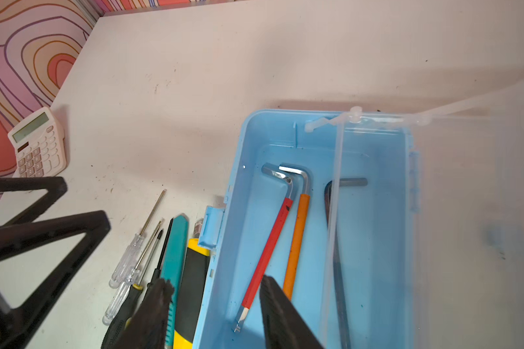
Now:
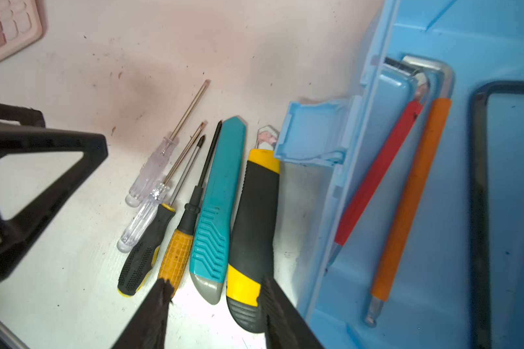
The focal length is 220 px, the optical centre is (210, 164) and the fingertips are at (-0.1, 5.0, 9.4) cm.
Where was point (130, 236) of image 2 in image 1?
[111, 311]
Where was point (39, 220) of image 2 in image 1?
[41, 307]
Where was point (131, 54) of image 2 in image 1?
[119, 175]
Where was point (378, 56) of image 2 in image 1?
[232, 185]
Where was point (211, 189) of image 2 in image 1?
[165, 270]
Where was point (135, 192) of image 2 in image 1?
[115, 276]
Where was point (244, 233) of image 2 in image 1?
[183, 303]
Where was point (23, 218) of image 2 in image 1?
[27, 306]
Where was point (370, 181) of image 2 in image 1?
[264, 257]
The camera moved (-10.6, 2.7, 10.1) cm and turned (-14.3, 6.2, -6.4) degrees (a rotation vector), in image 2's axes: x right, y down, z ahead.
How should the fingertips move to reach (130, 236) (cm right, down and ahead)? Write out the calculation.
Match in image 1: (111, 311)
Lens distortion: small
With the camera's turn undone = (111, 311) rotated by (14.3, -6.2, 6.4) degrees = (82, 236)
Shift in x = 82 − 130 = -48 px
Pixels from centre = 82 − 210 = -128 px
Depth = (focal length × move right − pixels from centre × move ahead) ÷ shift = (220 × (-10.6) − (-128) × 10.1) ÷ (-48) = (-2332 − (-1292.8)) ÷ (-48) = -1039.2 ÷ (-48) = 21.7 cm
Right of the camera ≈ -7.9 cm
Down from the camera ≈ 6.7 cm
Offset = (right, down, depth) − fingertips = (-7.9, 6.7, 21.7) − (-0.1, 5.0, 9.4) = (-7.8, 1.7, 12.3) cm
Between the fingers? no
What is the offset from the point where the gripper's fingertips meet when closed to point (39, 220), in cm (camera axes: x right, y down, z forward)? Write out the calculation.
Match in image 1: (41, 307)
Lens distortion: small
With the camera's turn undone = (41, 307) rotated by (14.3, -6.2, 6.4) degrees = (10, 228)
Shift in x = 10 − 39 = -29 px
Pixels from centre = 10 − 210 = -200 px
Depth = (focal length × move right − pixels from centre × move ahead) ÷ shift = (220 × (-10.6) − (-200) × 10.1) ÷ (-29) = (-2332 − (-2020)) ÷ (-29) = -312 ÷ (-29) = 10.8 cm
Right of the camera = (x − centre x) × depth ÷ focal length = (39 − 210) × 10.8 ÷ 220 = -8.4 cm
Down from the camera = (y − centre y) × depth ÷ focal length = (220 − 164) × 10.8 ÷ 220 = 2.7 cm
Offset = (right, down, depth) − fingertips = (-8.4, 2.7, 10.8) − (-0.1, 5.0, 9.4) = (-8.3, -2.3, 1.4) cm
Between the fingers? no
